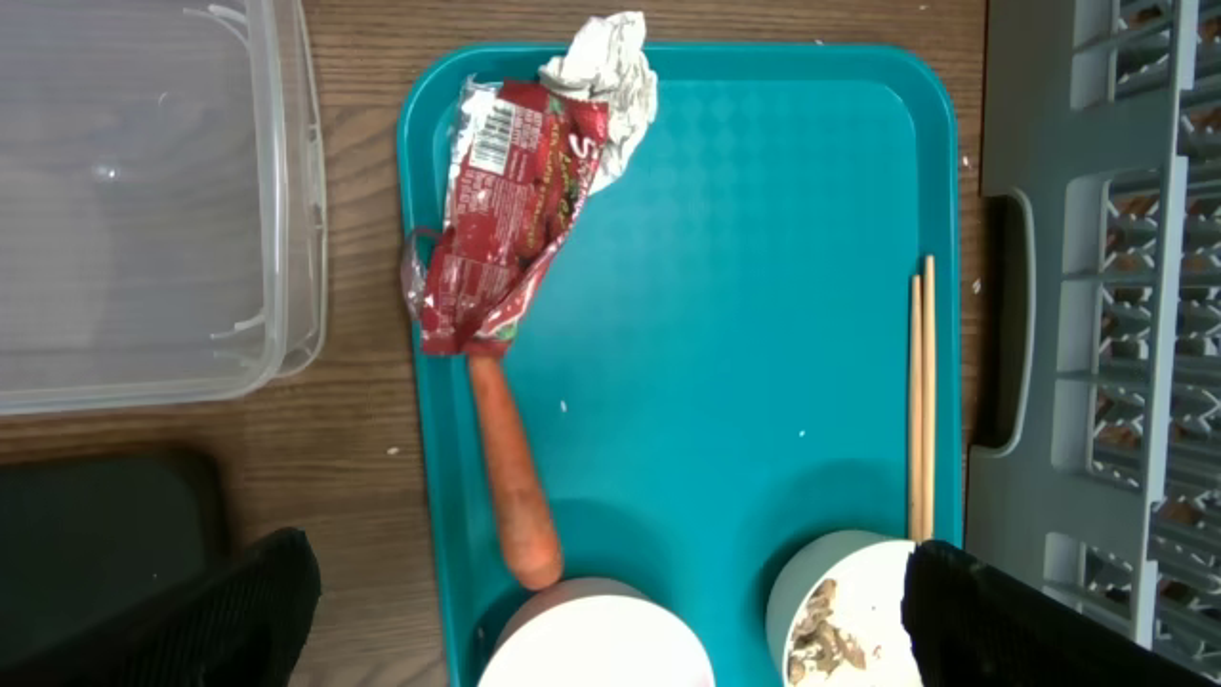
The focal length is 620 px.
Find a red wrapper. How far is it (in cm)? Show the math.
Position in the image: (519, 189)
Edge pixels: (449, 354), (559, 98)
Apparent span = √((559 - 449)² + (354 - 98)²) = 279 px
Actual span ≈ 13.0 cm
Depth = focal length × actual span / apparent span = 620 × 13.0 / 279 = 28.9 cm
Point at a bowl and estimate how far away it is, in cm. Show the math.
Position in the image: (592, 636)
Edge pixels: (502, 632), (691, 632)
Apparent span = 691 - 502 = 189 px
Actual span ≈ 9.1 cm
Depth = focal length × actual span / apparent span = 620 × 9.1 / 189 = 29.9 cm
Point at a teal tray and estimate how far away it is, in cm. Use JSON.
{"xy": [714, 340], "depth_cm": 34.5}
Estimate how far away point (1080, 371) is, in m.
0.323
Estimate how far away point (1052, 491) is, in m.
0.337
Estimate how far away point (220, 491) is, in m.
0.303
